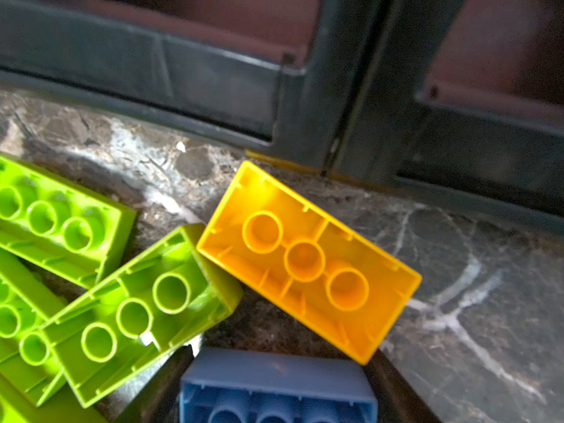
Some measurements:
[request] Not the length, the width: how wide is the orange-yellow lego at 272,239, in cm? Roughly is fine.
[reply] 3
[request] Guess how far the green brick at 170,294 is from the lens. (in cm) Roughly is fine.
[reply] 8
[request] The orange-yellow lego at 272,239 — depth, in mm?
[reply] 79
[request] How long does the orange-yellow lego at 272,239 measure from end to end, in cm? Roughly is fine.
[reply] 6
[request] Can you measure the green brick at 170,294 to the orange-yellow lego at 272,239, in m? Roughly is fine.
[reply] 0.04
